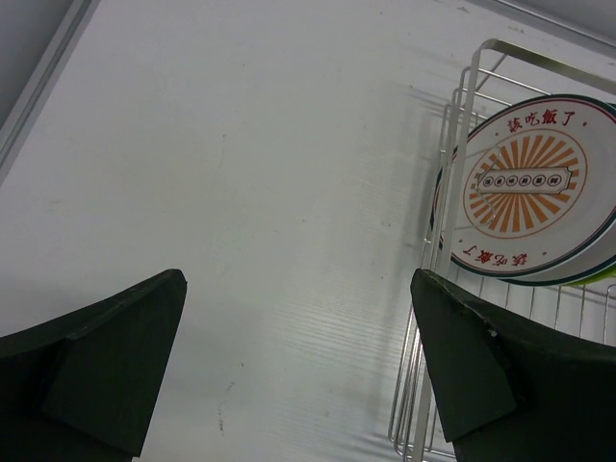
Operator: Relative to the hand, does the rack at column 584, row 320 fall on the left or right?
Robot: right
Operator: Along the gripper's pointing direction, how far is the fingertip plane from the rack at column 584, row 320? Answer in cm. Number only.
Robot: 11.0
